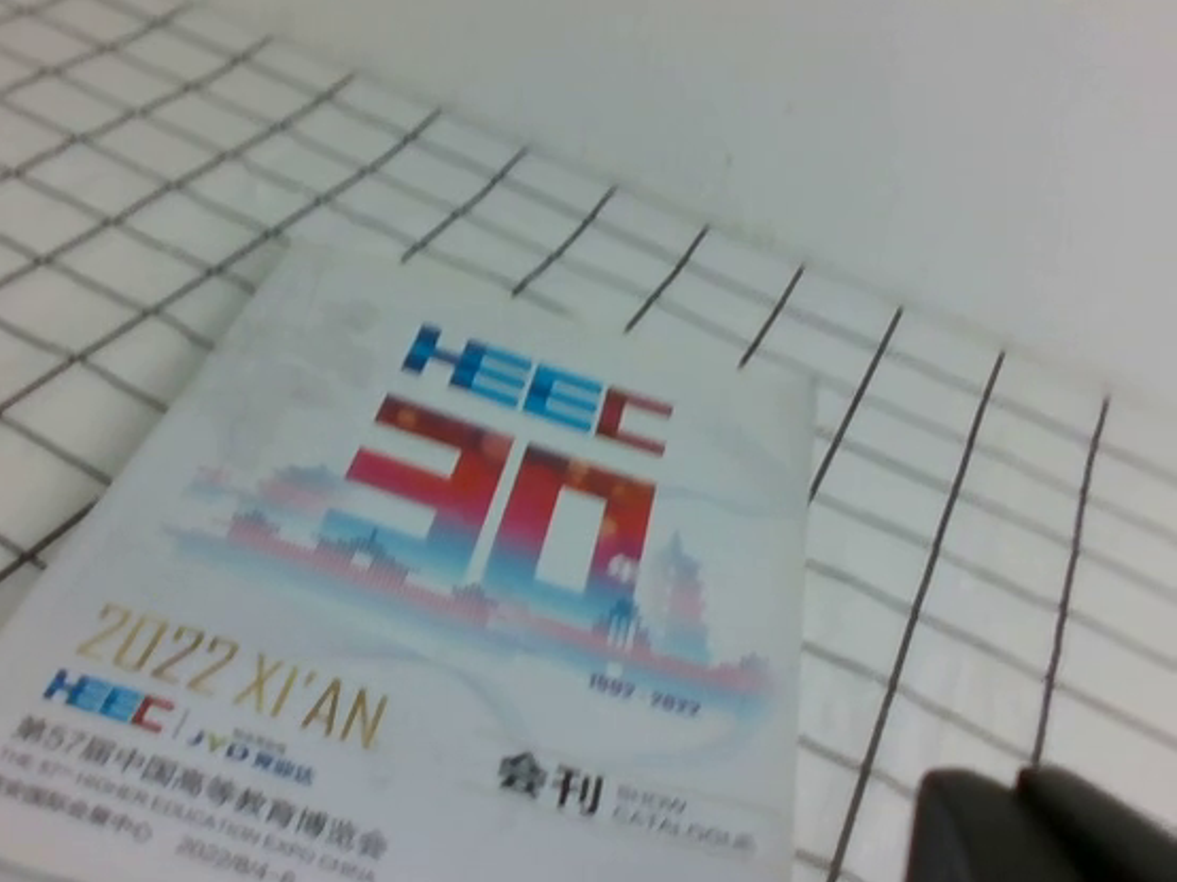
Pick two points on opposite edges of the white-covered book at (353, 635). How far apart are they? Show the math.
Real size ≈ 22.0 cm
Edges: (62, 552), (793, 761)
Size in the image = √((793 - 62)² + (761 - 552)²) = 760 px
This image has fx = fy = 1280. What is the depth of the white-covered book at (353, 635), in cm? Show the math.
Depth = focal length × real size / size in the image = 1280 × 22.0 / 760 = 37.1 cm
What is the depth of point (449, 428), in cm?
45.1
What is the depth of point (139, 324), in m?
0.468
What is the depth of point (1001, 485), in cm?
52.4
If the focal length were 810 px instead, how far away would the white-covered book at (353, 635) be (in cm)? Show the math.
Depth = focal length × real size / size in the image = 810 × 22.0 / 760 = 23.4 cm
